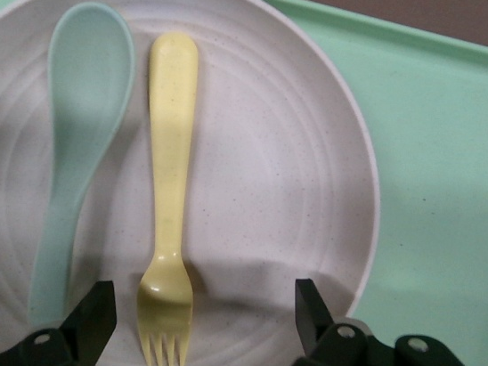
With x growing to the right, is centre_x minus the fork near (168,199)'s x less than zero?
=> no
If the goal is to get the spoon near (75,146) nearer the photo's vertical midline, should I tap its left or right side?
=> left
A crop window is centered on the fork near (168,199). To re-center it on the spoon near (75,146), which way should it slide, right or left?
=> left
